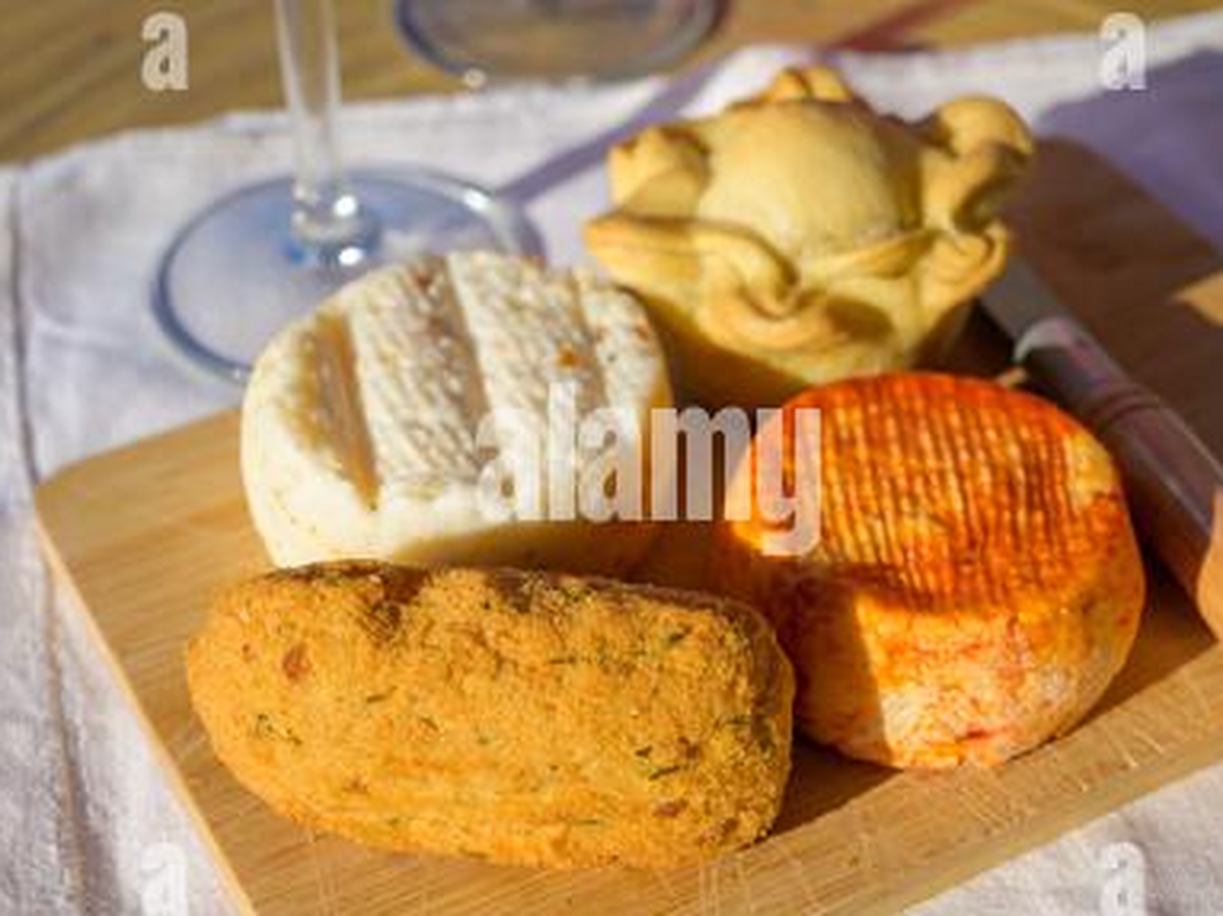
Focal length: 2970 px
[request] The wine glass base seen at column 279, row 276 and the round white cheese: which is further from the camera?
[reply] The wine glass base
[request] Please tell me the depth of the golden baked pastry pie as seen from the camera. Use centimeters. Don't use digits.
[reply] Fifty centimetres
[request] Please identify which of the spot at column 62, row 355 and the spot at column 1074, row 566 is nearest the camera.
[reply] The spot at column 1074, row 566
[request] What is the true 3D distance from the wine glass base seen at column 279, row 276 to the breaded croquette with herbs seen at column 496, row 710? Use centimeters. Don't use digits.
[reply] Nineteen centimetres
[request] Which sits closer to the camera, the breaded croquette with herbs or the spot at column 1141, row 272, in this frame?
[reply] The breaded croquette with herbs
